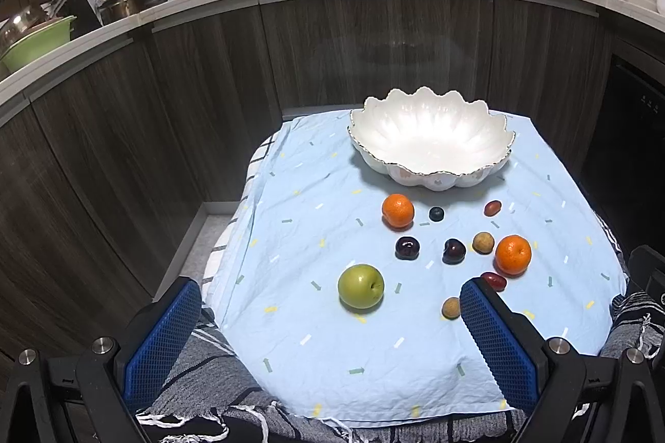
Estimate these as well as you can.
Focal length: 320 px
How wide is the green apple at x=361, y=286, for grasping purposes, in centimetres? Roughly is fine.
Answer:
Approximately 5 centimetres
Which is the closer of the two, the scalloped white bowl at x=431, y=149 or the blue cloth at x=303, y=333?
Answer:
The blue cloth
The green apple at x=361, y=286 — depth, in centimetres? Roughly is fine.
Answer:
Approximately 31 centimetres
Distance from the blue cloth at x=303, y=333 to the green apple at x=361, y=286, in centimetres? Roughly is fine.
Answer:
Approximately 8 centimetres
